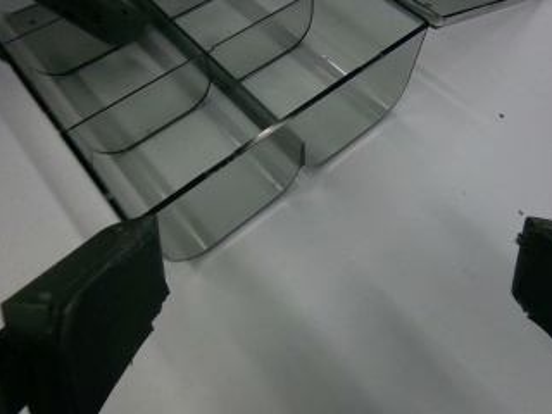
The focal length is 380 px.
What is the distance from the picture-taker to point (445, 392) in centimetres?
11.8

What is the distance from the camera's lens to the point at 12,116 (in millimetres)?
181

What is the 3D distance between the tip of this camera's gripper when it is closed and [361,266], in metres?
0.035

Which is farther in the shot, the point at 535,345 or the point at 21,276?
the point at 21,276

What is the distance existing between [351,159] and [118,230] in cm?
10.5

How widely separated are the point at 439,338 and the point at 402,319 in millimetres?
14

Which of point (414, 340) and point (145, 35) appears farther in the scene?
point (145, 35)

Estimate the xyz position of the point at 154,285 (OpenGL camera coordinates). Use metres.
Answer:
(-0.027, -0.017, -0.085)

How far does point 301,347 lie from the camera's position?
128 millimetres

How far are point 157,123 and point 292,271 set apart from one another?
92 mm

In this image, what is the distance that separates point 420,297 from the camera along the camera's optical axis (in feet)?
0.434

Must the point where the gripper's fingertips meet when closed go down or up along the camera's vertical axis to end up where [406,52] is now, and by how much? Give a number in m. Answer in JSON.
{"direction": "up", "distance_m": 0.063}

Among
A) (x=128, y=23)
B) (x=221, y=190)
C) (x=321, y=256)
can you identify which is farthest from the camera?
(x=128, y=23)

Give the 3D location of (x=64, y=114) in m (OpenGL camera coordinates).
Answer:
(-0.097, 0.042, -0.180)

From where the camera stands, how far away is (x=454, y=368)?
0.121 metres

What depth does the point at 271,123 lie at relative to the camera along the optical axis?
0.548 feet

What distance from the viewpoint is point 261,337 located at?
13.1 cm

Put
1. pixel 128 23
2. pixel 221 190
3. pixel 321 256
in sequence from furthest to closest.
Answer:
pixel 128 23 > pixel 321 256 > pixel 221 190

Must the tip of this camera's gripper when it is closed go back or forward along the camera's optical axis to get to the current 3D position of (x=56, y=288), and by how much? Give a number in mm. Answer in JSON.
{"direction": "back", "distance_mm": 50}

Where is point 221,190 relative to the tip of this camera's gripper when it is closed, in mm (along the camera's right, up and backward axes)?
(-35, 11, -8)

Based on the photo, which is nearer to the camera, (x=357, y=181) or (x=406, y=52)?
(x=406, y=52)

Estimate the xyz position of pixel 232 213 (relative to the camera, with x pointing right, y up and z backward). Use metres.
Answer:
(-0.015, -0.002, -0.137)

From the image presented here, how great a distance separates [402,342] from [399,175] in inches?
2.65

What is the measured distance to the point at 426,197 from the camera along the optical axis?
14.9 centimetres

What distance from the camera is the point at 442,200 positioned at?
0.148m

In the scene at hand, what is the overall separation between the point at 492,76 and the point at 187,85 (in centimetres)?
14.9

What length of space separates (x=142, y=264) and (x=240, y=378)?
0.066 meters
